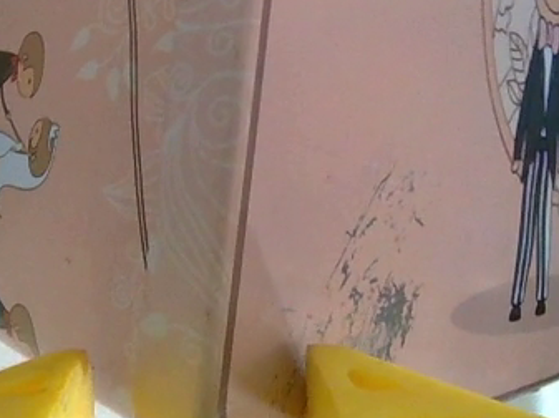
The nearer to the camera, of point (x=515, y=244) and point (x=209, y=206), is point (x=209, y=206).
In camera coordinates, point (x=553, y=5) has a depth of 0.156 m.
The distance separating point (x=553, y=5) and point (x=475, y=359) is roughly 0.082 m.
